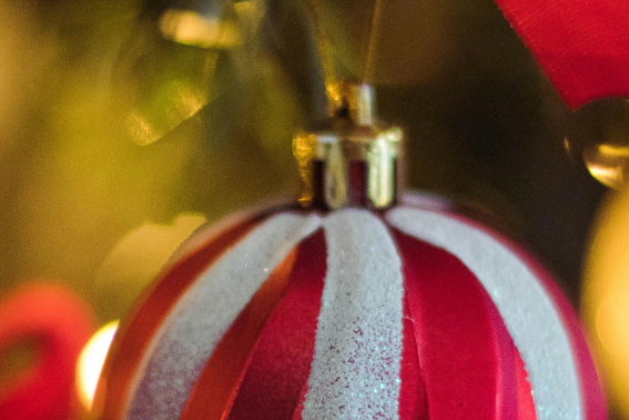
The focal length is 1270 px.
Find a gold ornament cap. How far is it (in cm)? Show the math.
Pixel: (352, 157)
Opposite edges: (332, 211), (374, 90)
Size in the image = √((374 − 332)² + (211 − 90)²) = 128 px
Real size ≈ 1.6 cm
Depth = focal length × real size ÷ size in the image = 1270 × 1.6 ÷ 128 = 15.9 cm
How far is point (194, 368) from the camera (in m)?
0.149
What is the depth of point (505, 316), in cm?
15.0
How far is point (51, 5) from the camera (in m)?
0.202
